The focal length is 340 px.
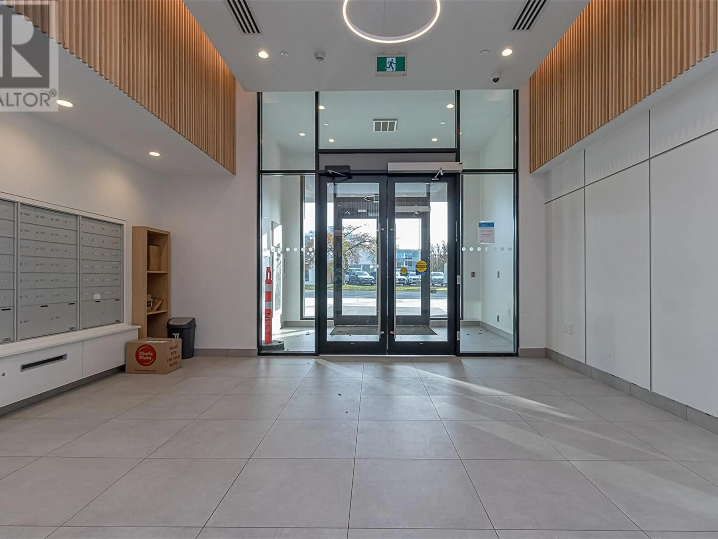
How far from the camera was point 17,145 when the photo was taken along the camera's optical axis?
3.75 m

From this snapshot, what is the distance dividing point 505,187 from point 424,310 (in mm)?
2673

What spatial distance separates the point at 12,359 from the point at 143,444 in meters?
1.90

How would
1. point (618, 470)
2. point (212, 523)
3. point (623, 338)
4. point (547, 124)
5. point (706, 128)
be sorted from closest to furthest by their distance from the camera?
point (212, 523), point (618, 470), point (706, 128), point (623, 338), point (547, 124)

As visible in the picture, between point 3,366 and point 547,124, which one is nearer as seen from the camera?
point 3,366

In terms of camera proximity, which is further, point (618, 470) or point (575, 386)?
point (575, 386)

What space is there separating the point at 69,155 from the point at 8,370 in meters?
2.63

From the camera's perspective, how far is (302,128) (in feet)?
20.6

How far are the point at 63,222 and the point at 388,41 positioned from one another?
452 centimetres

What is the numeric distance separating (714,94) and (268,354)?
6603 millimetres

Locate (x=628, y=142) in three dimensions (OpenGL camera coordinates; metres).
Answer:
(3.27, 1.53, -3.98)

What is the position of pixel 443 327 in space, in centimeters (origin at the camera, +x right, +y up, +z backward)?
(156, -106, -611)

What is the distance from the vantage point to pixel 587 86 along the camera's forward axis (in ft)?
14.2

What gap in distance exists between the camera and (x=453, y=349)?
6.06m

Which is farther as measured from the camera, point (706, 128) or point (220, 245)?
point (220, 245)

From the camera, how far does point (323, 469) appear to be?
248cm

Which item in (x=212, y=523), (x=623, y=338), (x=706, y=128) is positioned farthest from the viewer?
(x=623, y=338)

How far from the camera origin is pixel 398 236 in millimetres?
6125

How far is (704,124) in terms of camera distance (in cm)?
306

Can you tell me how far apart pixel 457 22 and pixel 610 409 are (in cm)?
452

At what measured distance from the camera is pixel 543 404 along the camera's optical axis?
146 inches

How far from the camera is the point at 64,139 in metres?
4.33

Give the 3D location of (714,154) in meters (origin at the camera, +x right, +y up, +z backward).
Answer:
(3.22, 1.04, -2.95)
